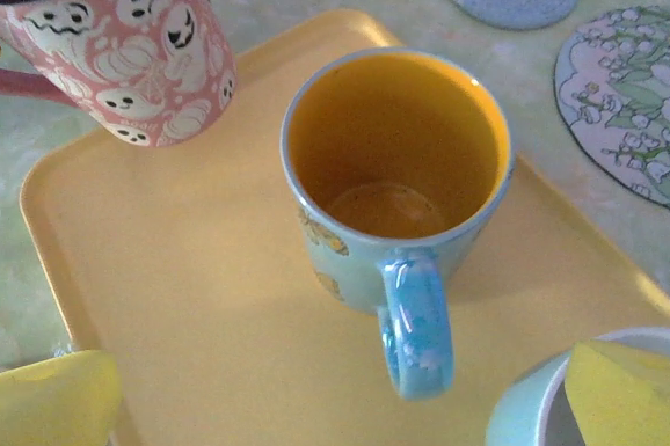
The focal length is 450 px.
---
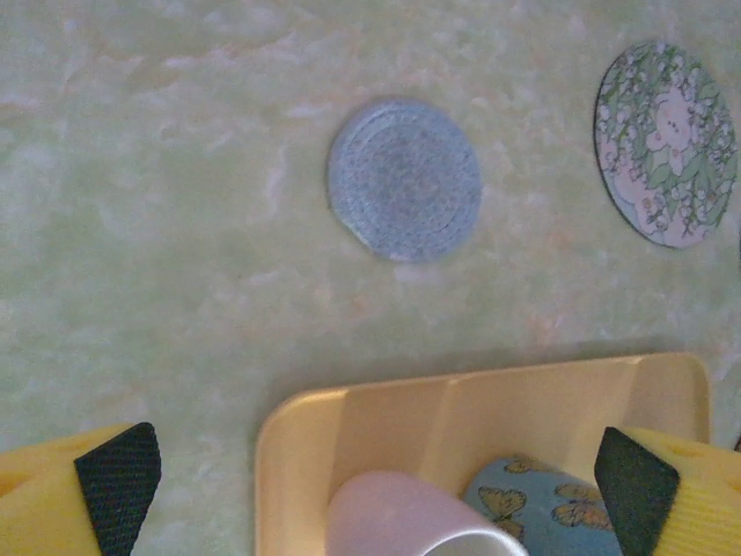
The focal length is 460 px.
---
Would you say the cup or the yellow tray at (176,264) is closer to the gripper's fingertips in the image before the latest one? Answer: cup
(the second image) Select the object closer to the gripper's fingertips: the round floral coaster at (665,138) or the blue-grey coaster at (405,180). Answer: blue-grey coaster
